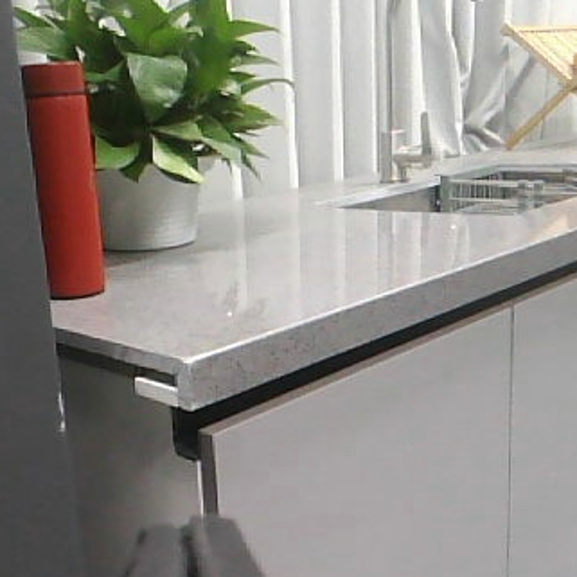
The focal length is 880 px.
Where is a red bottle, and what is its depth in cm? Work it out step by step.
Position in the image: (62, 177)
Endpoints: (52, 63), (79, 297)
Apparent size = sqrt((79 - 52)^2 + (297 - 63)^2) = 236 px
True size ≈ 23.8 cm
Depth = focal length * true size / apparent size = 880 * 23.8 / 236 = 88.7 cm
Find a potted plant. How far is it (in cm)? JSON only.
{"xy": [150, 105], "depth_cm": 104.6}
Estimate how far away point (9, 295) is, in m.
0.52
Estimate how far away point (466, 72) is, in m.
2.18
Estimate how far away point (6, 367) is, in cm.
52.3
